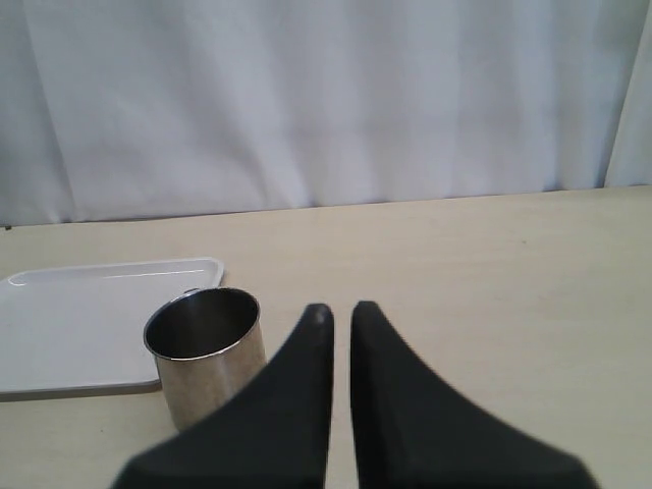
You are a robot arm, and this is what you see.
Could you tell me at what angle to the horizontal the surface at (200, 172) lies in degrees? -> 89
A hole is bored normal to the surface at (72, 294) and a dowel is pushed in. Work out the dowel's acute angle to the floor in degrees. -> 89
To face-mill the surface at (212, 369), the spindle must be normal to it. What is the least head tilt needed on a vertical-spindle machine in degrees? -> 88
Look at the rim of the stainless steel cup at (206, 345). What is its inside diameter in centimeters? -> 7
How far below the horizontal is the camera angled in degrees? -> 28
